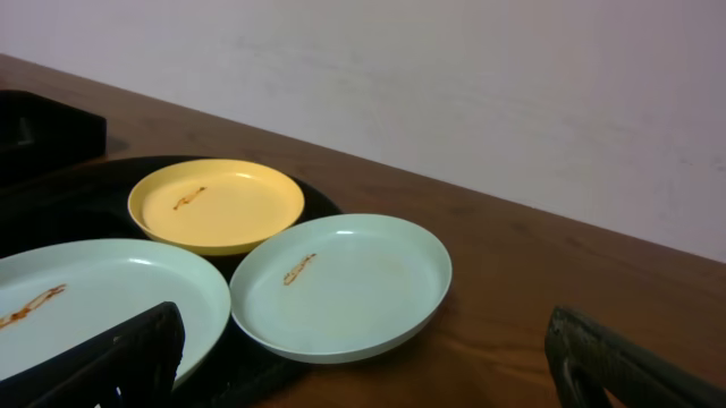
### Would tapping the yellow plate at pixel [210, 204] from the left move it closer to the middle of the image?
Yes

### Which edge of the photo, left or right, is the yellow plate at pixel [210, 204] nearer to?
Left

